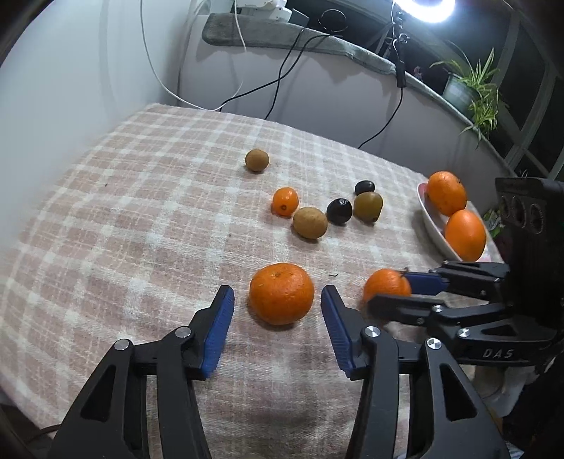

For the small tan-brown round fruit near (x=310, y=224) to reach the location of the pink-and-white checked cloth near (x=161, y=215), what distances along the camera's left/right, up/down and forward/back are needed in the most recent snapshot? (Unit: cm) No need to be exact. left by 12, up by 1, back by 1
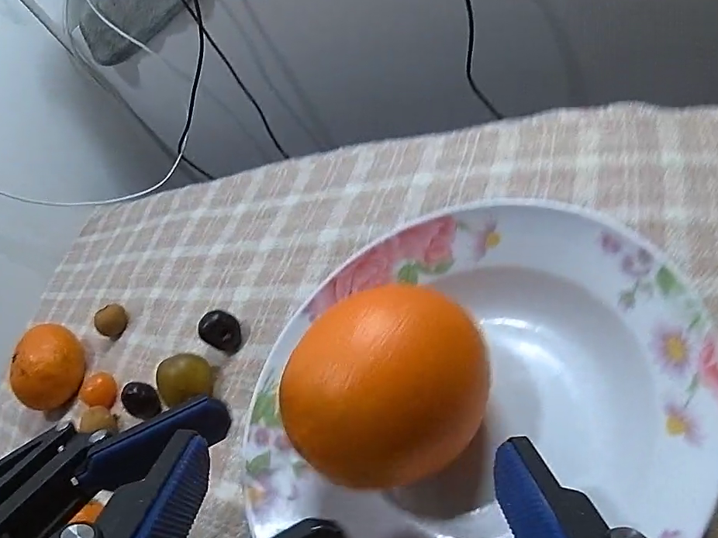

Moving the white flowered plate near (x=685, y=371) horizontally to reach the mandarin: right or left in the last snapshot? left
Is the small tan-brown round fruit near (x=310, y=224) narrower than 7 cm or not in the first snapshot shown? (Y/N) Y.
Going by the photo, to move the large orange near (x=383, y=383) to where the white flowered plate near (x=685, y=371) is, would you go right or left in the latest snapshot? right
